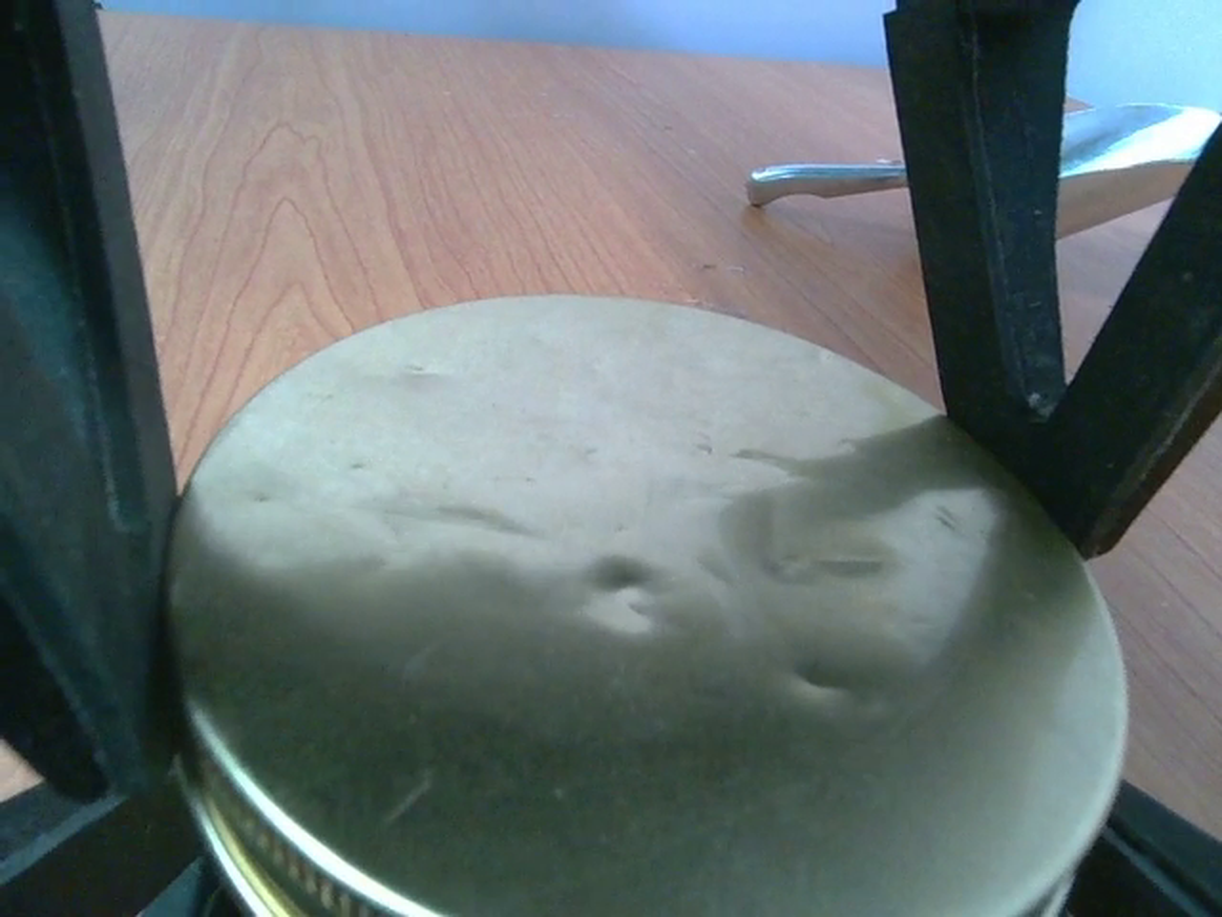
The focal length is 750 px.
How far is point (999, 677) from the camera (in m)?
0.06
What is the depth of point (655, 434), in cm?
7.6
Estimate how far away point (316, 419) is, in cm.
7.0
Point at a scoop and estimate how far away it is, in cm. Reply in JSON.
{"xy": [1127, 153], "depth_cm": 26.4}
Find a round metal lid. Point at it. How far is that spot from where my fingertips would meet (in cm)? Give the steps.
Where the fingertips would meet: pixel (620, 722), depth: about 9.5 cm
Round metal lid: pixel (583, 606), depth: about 6.0 cm
Forward = object depth - fingertip depth = 6.0 - 9.5 = -3.5 cm
Right of the fingertips: about -0.3 cm
Down from the fingertips: about -2.2 cm
Total distance = sqrt(forward^2 + right^2 + down^2) = sqrt((-3.5)^2 + (-0.3)^2 + (-2.2)^2) = 4.1 cm
